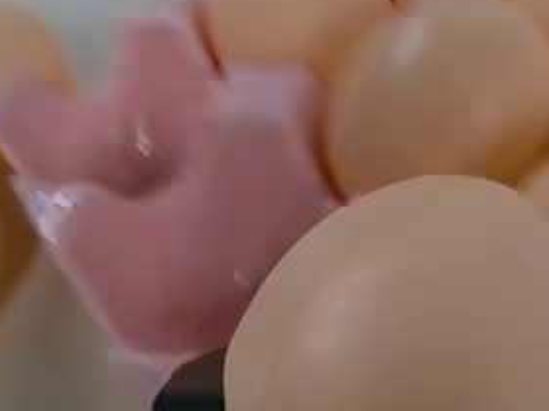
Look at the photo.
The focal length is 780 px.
lens-to-spot at [341, 215] distance: 3.0 in
the spot at [424, 360] depth from viewpoint: 2.4 in
measured distance the spot at [168, 120] to the held egg at [420, 408]: 4.2 in
measured distance the carton at [174, 205] to the spot at [30, 158]: 1.4 in
Euclidean the spot at [546, 191]–the spot at [205, 166]: 2.3 in
sensor-to-spot at [205, 166] distance: 5.3 in
which farther the held egg at [420, 408] vs the carton at [174, 205]: the carton
